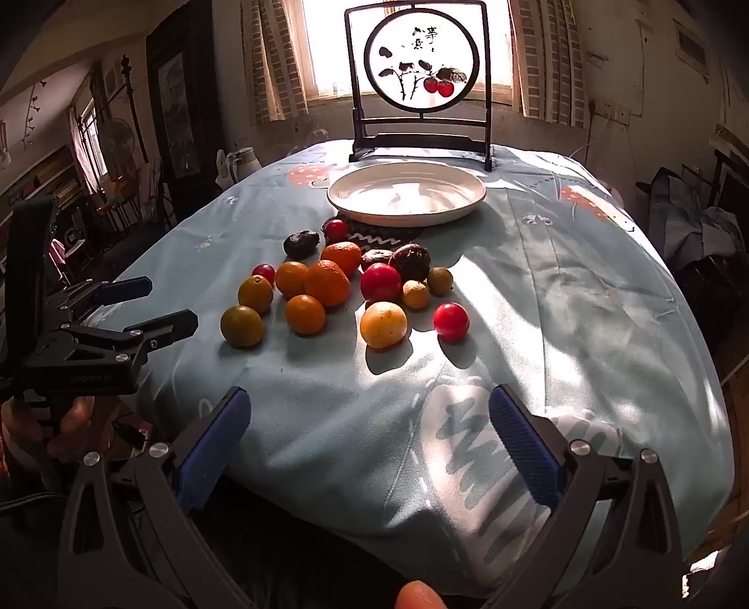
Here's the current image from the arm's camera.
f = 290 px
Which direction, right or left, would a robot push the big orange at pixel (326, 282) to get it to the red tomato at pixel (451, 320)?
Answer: right
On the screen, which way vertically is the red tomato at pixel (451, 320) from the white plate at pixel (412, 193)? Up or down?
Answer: down
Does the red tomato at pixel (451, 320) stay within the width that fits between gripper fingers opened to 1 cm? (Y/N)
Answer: N
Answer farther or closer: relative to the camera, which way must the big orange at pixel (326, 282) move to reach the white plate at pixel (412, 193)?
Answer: farther
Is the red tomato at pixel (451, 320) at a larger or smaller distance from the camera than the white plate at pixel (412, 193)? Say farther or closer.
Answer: closer
